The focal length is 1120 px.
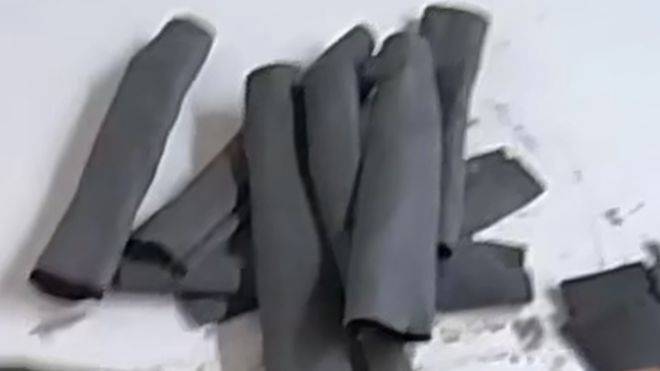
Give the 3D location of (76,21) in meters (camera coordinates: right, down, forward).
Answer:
(-0.157, -0.102, 0.683)

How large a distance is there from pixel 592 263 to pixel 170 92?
9.06 inches

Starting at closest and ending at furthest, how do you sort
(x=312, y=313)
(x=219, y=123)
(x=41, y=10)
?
(x=312, y=313) → (x=219, y=123) → (x=41, y=10)

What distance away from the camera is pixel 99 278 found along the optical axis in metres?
0.498

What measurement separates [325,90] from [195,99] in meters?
0.079

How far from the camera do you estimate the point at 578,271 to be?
21.43 inches

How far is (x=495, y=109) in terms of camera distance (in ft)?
1.997

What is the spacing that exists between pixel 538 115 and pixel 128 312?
0.249 m

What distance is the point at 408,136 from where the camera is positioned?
0.543 m

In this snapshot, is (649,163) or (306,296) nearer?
(306,296)

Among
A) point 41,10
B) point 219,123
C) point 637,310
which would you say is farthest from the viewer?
point 41,10

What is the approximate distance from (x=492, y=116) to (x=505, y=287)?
117 millimetres

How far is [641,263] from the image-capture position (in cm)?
54.1

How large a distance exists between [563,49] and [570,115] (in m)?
0.058

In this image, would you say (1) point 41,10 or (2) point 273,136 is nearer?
(2) point 273,136

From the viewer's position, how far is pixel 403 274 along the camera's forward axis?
48.3 cm

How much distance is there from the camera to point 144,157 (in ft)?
1.796

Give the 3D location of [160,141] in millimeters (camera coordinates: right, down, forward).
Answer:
(-85, -22, 557)

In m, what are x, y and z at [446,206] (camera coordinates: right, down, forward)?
(0.055, 0.010, 0.527)

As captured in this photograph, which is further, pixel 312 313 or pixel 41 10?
pixel 41 10

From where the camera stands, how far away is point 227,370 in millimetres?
489

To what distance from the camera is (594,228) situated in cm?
56.1

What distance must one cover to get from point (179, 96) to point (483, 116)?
0.537ft
